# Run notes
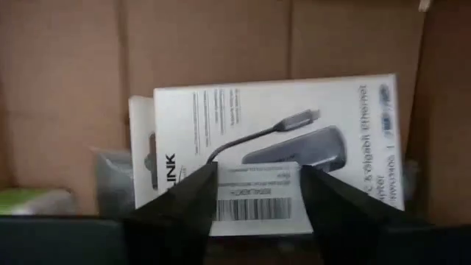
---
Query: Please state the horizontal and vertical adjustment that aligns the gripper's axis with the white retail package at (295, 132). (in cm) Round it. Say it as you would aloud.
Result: Two centimetres to the right and two centimetres up
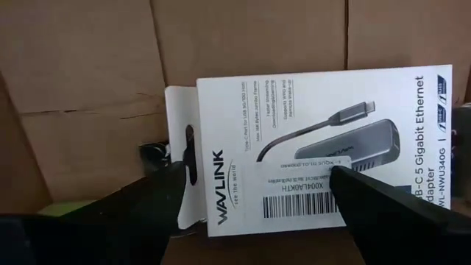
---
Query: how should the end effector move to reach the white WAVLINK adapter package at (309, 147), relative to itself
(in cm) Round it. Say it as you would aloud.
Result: Two centimetres to the right, one centimetre up and zero centimetres forward
